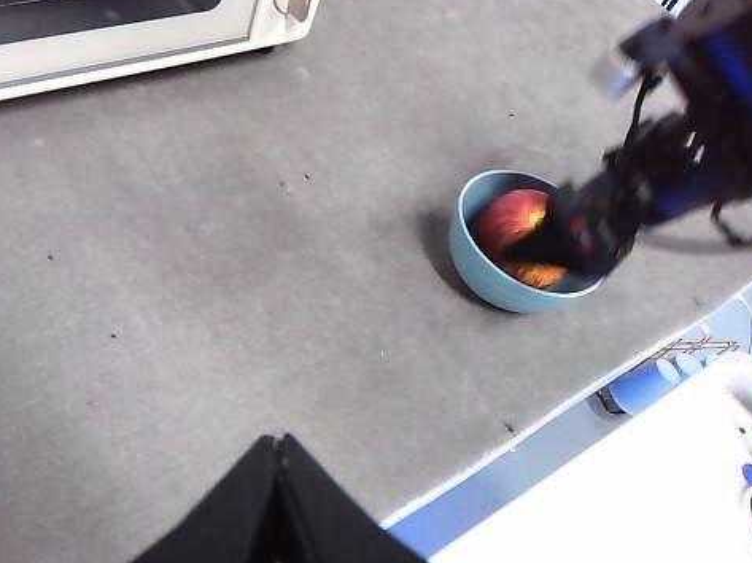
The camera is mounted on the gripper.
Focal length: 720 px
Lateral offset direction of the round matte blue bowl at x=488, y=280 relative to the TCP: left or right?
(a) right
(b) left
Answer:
(a) right
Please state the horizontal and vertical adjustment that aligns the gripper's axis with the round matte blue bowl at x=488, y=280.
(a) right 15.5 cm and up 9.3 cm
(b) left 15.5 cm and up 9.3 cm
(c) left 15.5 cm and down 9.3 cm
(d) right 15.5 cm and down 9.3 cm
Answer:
(d) right 15.5 cm and down 9.3 cm
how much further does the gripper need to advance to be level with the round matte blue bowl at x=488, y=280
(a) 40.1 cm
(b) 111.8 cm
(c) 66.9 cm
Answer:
(a) 40.1 cm
